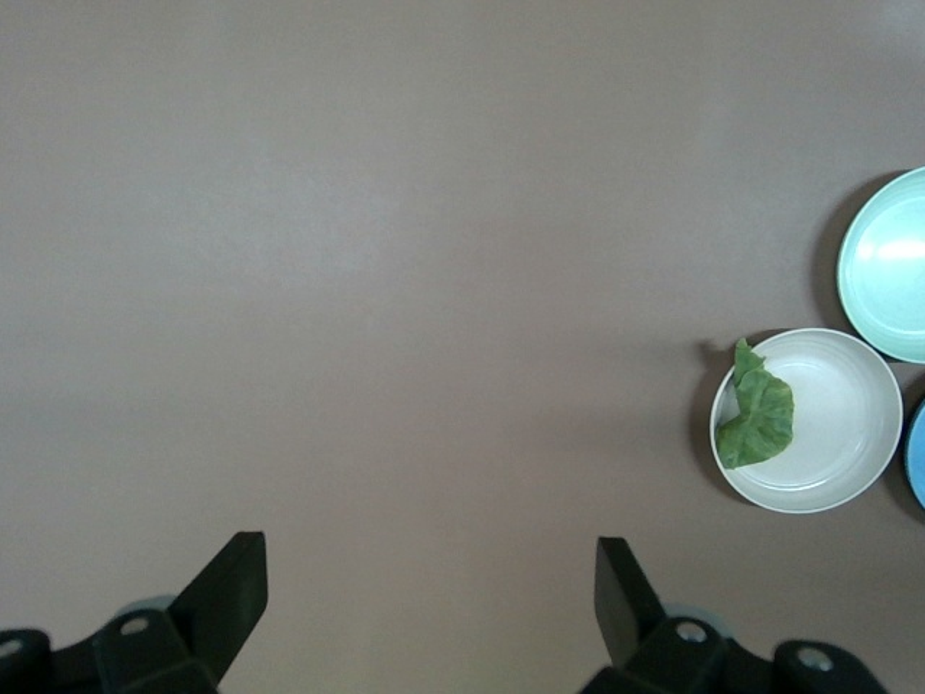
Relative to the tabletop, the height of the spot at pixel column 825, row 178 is 0.0 inches.
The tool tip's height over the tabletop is 17.4 inches.
